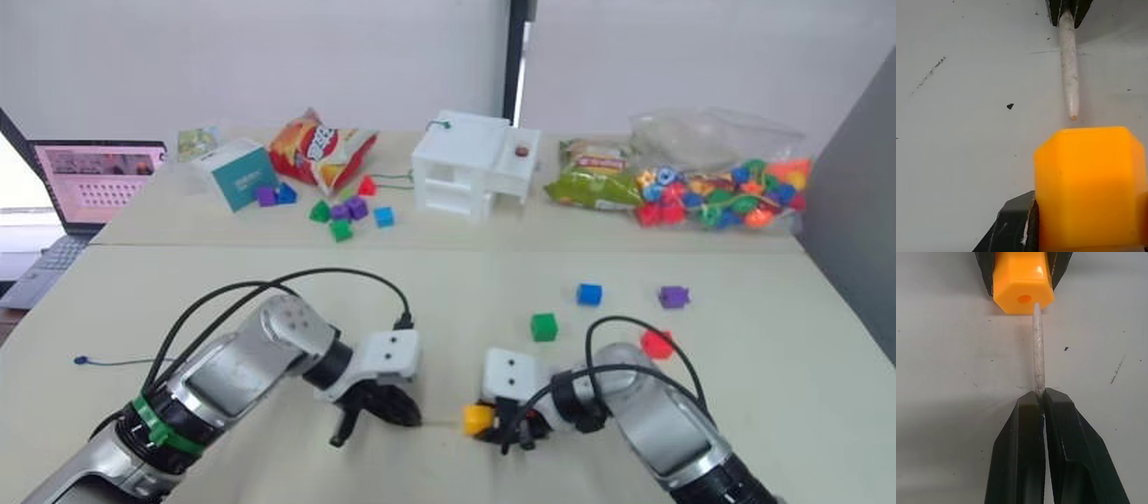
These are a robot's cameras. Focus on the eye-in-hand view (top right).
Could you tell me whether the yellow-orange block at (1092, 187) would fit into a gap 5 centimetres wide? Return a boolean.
True

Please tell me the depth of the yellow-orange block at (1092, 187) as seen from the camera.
80 millimetres.

